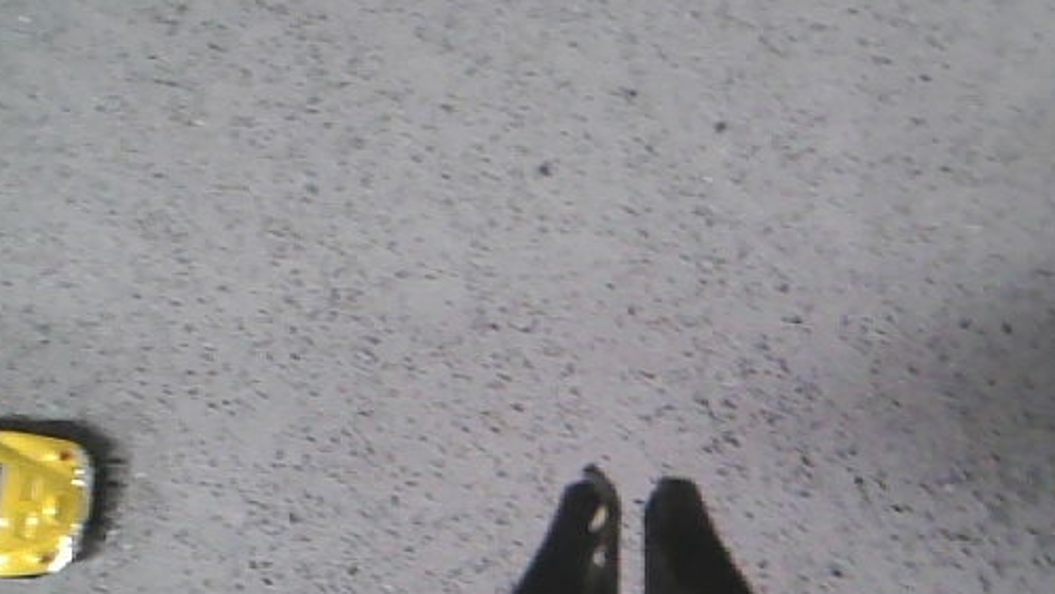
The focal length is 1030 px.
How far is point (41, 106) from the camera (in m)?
0.394
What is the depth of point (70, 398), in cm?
36.2
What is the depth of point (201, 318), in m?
0.359
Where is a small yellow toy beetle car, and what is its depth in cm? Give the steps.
Location: (11, 489)
Endpoints: (13, 432), (13, 576)
Apparent size = 576 - 432 = 144 px
True size ~ 4.6 cm
Distance from the camera = focal length * true size / apparent size = 1030 * 4.6 / 144 = 32.9 cm
